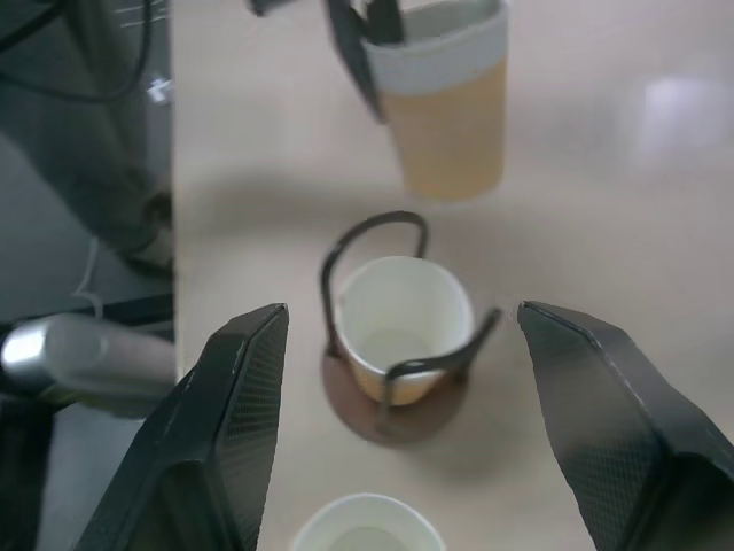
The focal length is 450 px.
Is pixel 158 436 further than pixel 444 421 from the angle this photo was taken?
No

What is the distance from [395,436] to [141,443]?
25.4 centimetres

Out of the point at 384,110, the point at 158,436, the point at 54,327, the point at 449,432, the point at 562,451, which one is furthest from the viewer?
the point at 54,327

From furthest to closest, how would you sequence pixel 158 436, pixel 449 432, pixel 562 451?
1. pixel 449 432
2. pixel 562 451
3. pixel 158 436

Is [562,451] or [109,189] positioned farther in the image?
[109,189]

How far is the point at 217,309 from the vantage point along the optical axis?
349mm

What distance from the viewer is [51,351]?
0.381 metres

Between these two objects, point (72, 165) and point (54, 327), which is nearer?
point (54, 327)

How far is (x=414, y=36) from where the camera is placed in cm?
20.0

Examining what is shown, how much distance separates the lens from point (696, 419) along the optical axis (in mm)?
62

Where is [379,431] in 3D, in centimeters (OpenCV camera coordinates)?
(1.1, 10.2, 29.7)

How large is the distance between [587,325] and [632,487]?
27mm

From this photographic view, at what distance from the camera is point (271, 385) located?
0.087m

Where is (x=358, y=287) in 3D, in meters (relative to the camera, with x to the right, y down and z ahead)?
(-0.002, 0.007, 0.264)

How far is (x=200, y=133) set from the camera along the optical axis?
447mm

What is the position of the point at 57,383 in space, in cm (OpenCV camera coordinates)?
(-25.9, 9.2, 38.1)

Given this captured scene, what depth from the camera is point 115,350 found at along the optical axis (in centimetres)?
42.4

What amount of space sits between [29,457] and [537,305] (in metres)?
0.419

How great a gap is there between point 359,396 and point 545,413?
8.95 inches

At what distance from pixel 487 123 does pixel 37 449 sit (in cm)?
41.7

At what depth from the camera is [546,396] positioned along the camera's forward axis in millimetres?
90

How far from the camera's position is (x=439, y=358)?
0.680 feet
